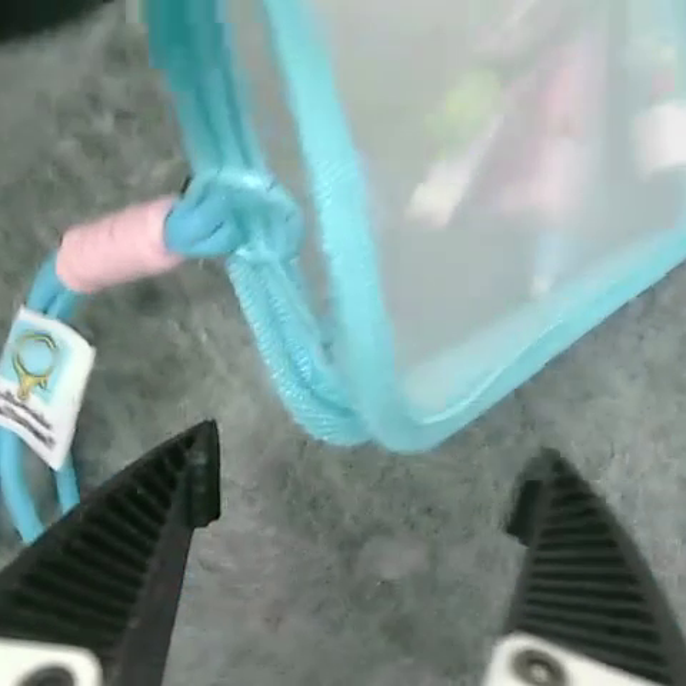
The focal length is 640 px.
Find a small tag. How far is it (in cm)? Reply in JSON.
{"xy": [36, 393], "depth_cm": 14.8}
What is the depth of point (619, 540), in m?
0.10
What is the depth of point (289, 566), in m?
0.20
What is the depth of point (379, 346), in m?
0.12
